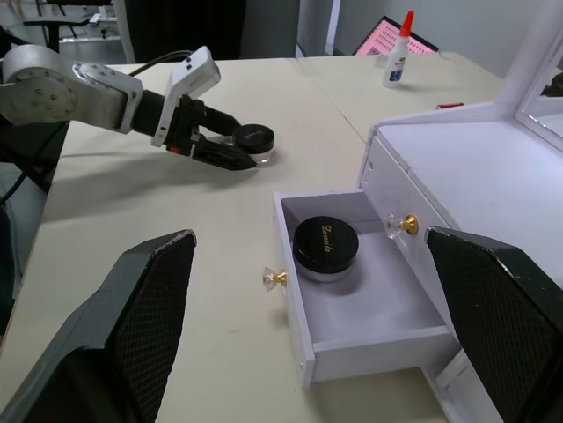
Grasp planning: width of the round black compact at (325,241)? 0.050 metres.
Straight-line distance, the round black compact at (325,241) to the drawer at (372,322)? 0.071 metres.
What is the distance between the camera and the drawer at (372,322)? 0.268 metres.
